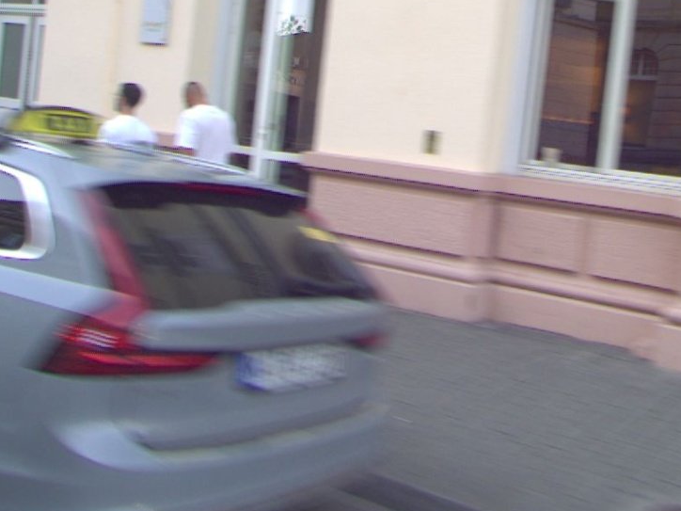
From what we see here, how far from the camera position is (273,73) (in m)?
8.78

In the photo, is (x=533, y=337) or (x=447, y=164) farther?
(x=447, y=164)

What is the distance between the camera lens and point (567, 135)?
1802cm

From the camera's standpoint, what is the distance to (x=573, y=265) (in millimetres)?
7424

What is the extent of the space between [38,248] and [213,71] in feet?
23.1

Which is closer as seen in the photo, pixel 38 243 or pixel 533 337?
pixel 38 243

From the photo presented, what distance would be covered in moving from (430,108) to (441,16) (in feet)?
2.51

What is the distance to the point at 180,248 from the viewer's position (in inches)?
124

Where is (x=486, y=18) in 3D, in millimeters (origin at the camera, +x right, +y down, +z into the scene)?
(1225, -1896, 7527)

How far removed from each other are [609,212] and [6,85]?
8.34 meters

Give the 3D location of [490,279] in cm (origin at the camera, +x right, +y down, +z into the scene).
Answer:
(128, 19, 778)

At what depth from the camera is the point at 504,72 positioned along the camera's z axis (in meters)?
7.69

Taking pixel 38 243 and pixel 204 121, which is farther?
pixel 204 121

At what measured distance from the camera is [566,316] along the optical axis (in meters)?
7.39

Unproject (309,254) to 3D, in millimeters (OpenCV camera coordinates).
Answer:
(-112, -6, 3674)

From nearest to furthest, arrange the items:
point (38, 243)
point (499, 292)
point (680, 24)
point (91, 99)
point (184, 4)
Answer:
1. point (38, 243)
2. point (499, 292)
3. point (184, 4)
4. point (91, 99)
5. point (680, 24)

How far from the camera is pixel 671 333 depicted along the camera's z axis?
658 cm

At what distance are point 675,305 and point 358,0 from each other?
12.5ft

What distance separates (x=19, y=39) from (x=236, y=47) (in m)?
3.69

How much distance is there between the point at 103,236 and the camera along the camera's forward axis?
3024 mm

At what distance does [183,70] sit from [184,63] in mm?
67

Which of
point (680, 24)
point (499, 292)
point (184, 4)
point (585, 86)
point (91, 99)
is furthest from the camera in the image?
point (585, 86)

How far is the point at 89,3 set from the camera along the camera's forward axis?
10.4 meters
